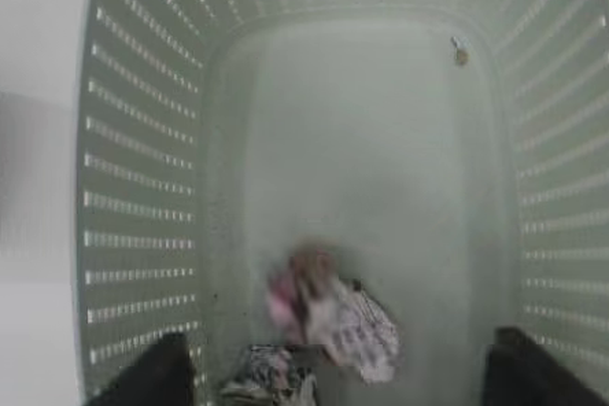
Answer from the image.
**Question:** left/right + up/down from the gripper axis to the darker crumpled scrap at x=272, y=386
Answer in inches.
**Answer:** You'd move 0.9 inches left and 3.7 inches down.

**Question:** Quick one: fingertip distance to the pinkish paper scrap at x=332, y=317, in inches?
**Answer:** About 5.7 inches straight-line.

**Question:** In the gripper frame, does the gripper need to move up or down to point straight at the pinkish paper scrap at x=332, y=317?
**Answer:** It's down in the gripper's frame.

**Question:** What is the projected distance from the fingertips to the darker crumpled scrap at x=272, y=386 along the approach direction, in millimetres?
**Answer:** About 106 millimetres along the axis.

